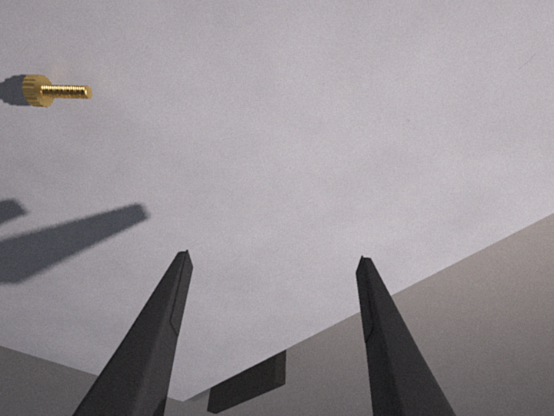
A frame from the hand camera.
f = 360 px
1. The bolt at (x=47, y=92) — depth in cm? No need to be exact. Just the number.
16
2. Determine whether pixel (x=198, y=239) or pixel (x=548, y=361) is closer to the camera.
pixel (x=198, y=239)
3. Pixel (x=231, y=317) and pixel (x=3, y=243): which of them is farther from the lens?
pixel (x=231, y=317)
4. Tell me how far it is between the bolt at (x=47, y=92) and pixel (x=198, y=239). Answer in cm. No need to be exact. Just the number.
12
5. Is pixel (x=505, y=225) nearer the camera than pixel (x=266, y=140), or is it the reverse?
pixel (x=266, y=140)
